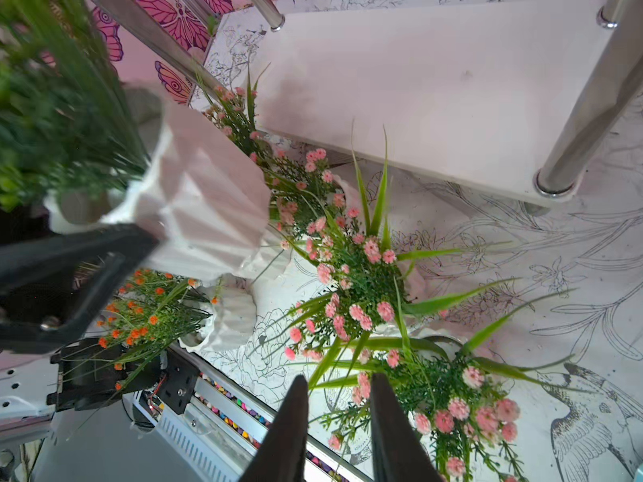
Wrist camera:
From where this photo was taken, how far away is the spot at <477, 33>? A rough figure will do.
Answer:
Somewhere near 30 centimeters.
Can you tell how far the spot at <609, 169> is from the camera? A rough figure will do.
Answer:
It's roughly 26 centimeters from the lens.
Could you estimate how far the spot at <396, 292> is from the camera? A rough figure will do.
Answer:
The spot at <396, 292> sits about 21 centimeters away.
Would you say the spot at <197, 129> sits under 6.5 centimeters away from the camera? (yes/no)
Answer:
No.
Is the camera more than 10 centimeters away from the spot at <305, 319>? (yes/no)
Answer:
Yes.
